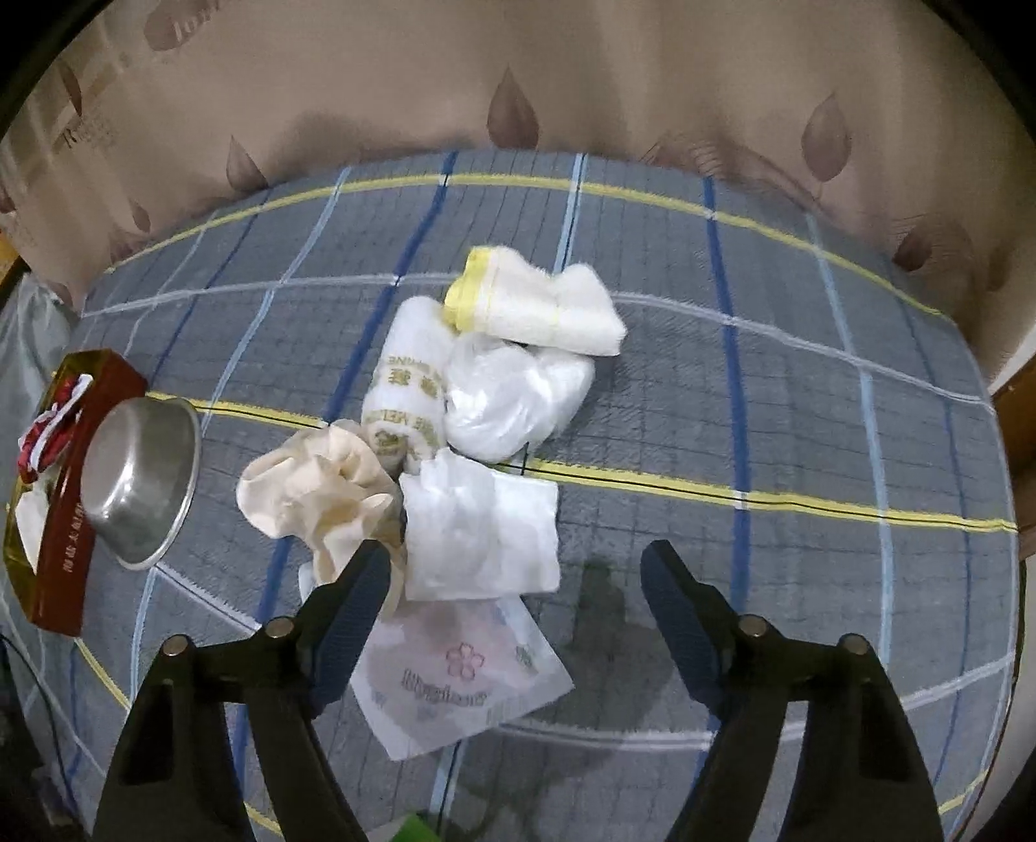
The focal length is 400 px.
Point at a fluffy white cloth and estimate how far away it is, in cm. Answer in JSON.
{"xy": [480, 527], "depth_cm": 13.6}
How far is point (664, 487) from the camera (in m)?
0.167
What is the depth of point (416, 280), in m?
0.232
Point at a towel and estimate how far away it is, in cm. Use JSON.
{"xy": [502, 296], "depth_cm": 14.7}
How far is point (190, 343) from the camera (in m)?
0.235
